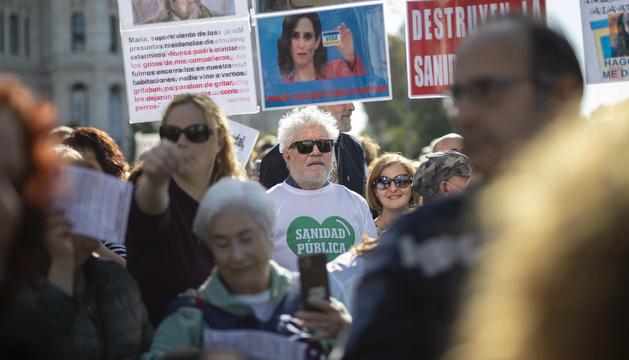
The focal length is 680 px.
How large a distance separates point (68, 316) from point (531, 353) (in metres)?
1.69

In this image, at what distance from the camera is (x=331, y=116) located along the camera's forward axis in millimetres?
5211

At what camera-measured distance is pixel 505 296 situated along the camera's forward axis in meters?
1.37

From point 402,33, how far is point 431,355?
54.1 metres

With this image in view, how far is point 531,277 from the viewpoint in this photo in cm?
133

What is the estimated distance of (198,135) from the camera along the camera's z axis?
3.11 metres

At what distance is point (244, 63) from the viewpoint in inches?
187

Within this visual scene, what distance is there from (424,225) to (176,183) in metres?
1.71

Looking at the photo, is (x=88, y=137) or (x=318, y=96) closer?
(x=88, y=137)

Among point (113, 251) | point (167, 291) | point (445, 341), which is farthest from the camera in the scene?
point (113, 251)

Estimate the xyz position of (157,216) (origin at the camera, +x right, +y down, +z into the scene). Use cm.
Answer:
(-62, 14, 270)

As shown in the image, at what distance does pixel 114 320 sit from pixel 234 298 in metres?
0.47

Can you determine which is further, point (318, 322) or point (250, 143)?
point (250, 143)

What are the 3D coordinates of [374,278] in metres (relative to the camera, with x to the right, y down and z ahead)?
(0.15, 0.25, 1.71)

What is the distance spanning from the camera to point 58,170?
6.73 feet

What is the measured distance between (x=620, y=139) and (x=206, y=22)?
12.5 ft

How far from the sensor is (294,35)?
16.0 feet

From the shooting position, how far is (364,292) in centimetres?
172

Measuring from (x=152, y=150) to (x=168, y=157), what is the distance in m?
0.08

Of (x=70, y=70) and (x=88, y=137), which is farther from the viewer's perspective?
(x=70, y=70)

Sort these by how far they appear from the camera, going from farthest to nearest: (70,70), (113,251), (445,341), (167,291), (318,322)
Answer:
(70,70), (113,251), (167,291), (318,322), (445,341)

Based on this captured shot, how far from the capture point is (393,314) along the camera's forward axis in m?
1.66

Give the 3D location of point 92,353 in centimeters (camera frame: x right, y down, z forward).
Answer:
(-80, 63, 246)
